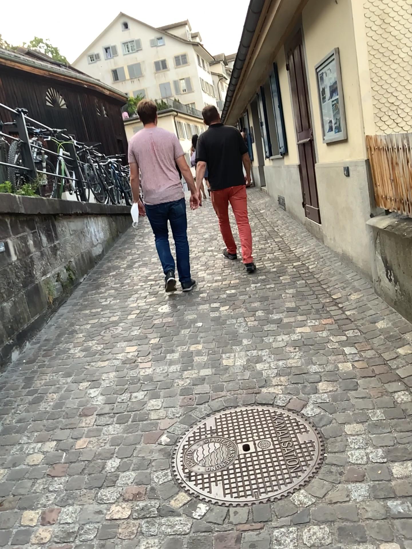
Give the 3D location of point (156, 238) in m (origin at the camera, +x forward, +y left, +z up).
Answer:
(4.60, 0.50, 0.35)

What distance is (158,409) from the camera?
8.72 ft

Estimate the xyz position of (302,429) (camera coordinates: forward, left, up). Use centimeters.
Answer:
(229, -48, -78)

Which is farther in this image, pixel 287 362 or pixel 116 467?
pixel 287 362

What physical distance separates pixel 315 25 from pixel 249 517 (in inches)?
166

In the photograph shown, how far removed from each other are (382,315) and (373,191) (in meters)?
0.93

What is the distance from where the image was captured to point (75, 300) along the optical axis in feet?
16.2

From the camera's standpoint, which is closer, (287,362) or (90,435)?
(90,435)

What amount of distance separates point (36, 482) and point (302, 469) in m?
1.26

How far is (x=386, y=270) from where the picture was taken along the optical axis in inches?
135

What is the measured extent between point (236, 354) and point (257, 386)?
1.52 ft

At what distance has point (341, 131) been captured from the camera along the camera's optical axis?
3.90 m

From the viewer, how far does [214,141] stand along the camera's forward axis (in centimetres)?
488

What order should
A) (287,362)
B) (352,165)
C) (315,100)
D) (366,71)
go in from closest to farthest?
1. (287,362)
2. (366,71)
3. (352,165)
4. (315,100)

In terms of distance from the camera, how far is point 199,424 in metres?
2.46

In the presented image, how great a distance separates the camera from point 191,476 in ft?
6.87

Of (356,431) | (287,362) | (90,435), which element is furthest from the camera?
(287,362)

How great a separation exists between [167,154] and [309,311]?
201 cm

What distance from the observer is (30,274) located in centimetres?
431

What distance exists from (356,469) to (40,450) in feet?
5.28

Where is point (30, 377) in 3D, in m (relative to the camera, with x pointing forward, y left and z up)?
(3.32, 1.28, -0.76)

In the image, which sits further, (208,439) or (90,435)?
(90,435)

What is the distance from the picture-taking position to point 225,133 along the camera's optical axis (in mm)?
4953
